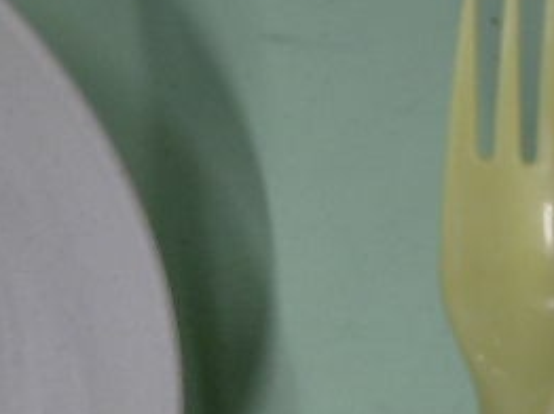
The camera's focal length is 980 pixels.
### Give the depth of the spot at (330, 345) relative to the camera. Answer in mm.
199

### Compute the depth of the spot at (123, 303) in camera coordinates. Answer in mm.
188

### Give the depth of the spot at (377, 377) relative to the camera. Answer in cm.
19.9

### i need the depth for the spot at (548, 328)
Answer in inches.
5.6

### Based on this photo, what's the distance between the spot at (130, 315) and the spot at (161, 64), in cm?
4.8

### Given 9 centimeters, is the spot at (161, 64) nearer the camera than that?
No.

